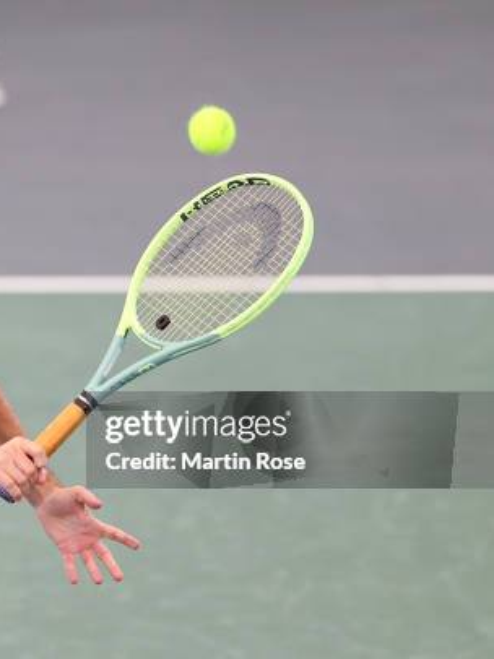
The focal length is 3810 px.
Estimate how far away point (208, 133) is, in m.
13.855
